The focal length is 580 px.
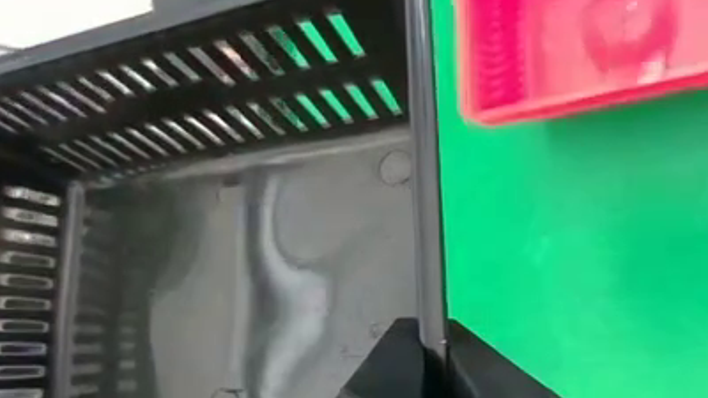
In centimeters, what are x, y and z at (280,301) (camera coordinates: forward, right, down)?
(17.2, -2.2, 3.1)

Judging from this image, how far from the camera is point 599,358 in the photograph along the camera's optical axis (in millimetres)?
339

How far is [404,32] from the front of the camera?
13.3cm

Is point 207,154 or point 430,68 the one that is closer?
point 430,68

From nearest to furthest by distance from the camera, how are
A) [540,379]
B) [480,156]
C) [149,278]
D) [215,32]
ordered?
[215,32]
[149,278]
[540,379]
[480,156]

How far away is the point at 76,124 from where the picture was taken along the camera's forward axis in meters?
0.18

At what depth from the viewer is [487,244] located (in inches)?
15.73

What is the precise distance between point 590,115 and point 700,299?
12.8 cm

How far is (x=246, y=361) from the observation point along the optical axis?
172 millimetres

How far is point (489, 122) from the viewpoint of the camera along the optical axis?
326 millimetres

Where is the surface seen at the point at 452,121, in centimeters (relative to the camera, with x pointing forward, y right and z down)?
(42.7, 7.3, -5.7)

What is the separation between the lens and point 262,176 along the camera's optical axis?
0.605 feet

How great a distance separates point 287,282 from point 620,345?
0.818ft

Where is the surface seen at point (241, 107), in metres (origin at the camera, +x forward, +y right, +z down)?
(0.166, -0.031, -0.026)

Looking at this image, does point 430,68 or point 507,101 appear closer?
point 430,68

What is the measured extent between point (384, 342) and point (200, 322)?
0.353 ft

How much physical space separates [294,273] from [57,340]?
0.297 ft

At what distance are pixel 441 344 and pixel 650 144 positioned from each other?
29.4 cm

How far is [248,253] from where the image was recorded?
180 millimetres

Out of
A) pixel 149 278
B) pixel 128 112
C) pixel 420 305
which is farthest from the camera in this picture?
pixel 149 278

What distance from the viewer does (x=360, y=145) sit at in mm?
173

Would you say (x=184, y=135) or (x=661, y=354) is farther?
(x=661, y=354)

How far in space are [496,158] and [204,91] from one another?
27.7 centimetres
